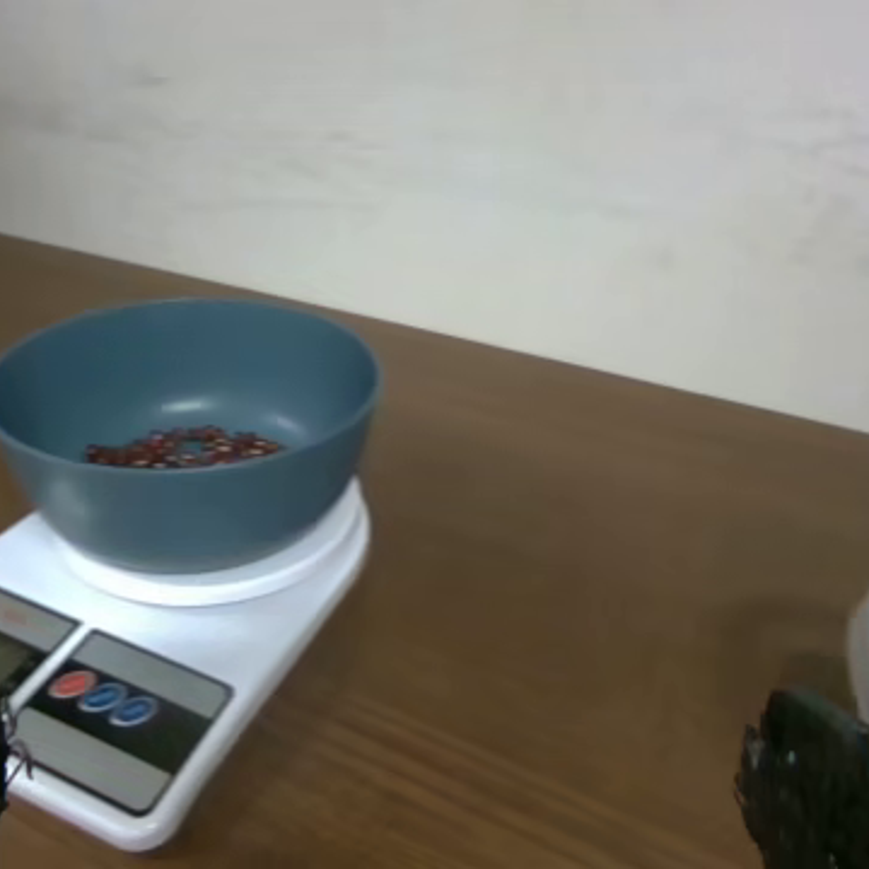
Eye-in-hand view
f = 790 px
**Question:** Relative to my fingertips, how far to the side is the scale near x=138, y=662? Tell me briefly.
**Answer:** Something like 0.096 metres to the left.

**Question:** Should you shift left or right to be lined up with the bowl near x=182, y=363? Answer in a sentence.
**Answer:** That's left.

**Question:** Camera-to-bowl near x=182, y=363 range? Answer in a sentence.
**Answer:** I'd estimate 0.411 metres.

**Question:** How far is the scale near x=138, y=662 in front of your fingers, counting only the gripper's forward direction? Tell me briefly.
**Answer:** Still 0.164 metres.

